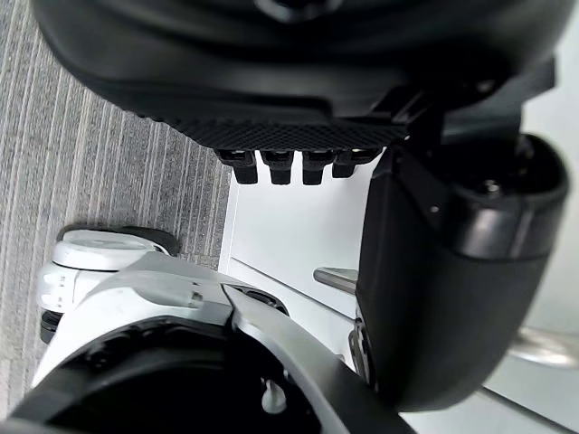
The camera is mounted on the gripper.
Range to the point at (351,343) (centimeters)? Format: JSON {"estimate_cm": 7.1}
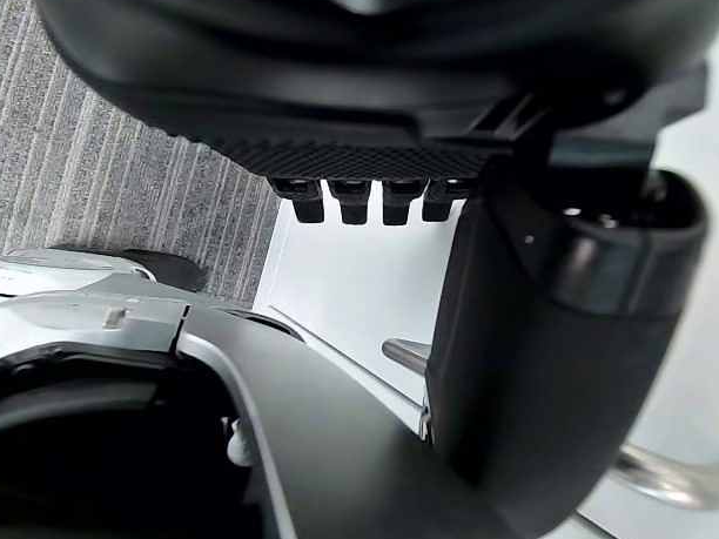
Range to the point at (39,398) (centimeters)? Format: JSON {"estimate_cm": 7.3}
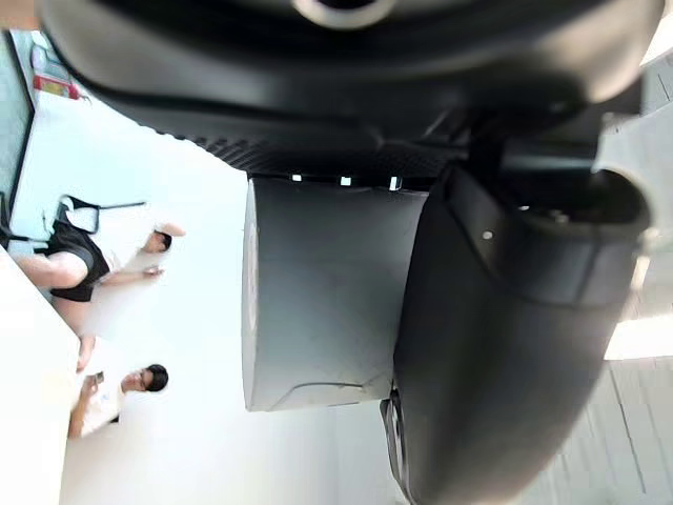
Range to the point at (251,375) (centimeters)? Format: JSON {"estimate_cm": 8.0}
